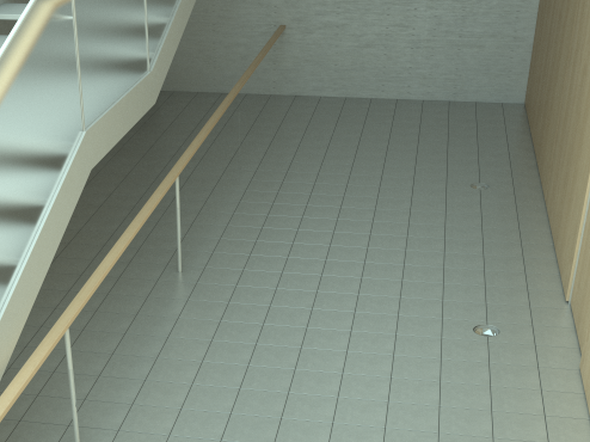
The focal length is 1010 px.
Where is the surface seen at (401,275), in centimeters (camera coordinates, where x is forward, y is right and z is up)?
(840, 86, -45)

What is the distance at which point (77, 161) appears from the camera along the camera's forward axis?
6.01 metres

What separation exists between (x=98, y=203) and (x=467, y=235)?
11.4 ft

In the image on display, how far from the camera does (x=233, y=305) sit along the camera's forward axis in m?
7.80

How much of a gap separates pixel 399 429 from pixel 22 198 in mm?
2646

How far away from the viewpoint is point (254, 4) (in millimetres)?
13447

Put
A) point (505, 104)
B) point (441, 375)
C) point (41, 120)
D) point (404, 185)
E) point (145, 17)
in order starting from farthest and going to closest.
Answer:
point (505, 104), point (404, 185), point (145, 17), point (441, 375), point (41, 120)

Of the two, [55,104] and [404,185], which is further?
[404,185]

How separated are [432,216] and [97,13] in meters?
4.28

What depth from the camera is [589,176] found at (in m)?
7.62

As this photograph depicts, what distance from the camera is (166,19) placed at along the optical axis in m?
8.05

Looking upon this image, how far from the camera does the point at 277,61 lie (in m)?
13.6

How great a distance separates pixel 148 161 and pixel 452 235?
3.58 m

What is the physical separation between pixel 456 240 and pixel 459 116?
13.2 feet

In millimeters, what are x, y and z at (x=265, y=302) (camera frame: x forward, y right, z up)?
(7859, -223, -629)

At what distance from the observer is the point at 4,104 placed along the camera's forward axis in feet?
16.3

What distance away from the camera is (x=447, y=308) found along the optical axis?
25.6 feet

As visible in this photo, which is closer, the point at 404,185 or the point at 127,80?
the point at 127,80

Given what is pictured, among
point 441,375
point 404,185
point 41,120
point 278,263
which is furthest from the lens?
point 404,185

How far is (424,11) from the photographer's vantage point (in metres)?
13.2

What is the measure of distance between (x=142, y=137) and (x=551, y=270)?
5.29 metres

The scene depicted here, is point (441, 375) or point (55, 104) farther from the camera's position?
point (441, 375)

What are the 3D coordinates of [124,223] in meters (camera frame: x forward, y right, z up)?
(9.39, -1.56, -0.03)
